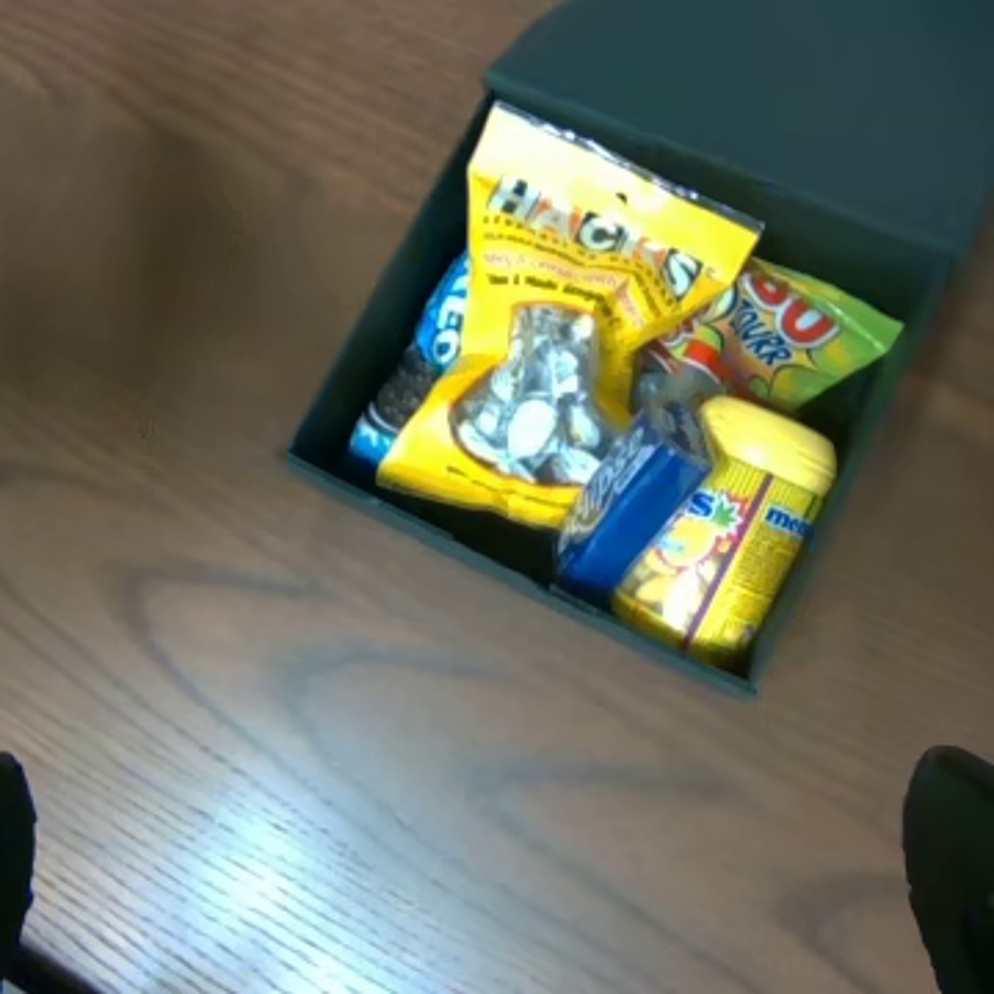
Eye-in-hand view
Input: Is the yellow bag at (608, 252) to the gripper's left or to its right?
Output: Right
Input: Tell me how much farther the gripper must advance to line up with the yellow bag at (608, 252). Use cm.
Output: 28.7 centimeters
